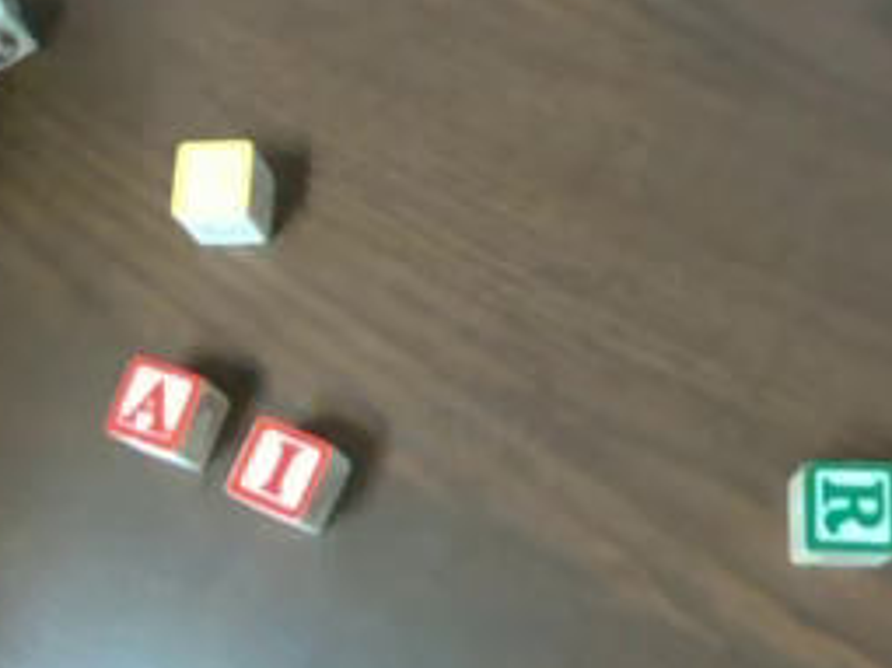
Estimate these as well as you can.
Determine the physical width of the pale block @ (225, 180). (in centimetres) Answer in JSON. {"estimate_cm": 3.7}
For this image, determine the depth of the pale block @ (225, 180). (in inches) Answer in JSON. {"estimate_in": 16.8}
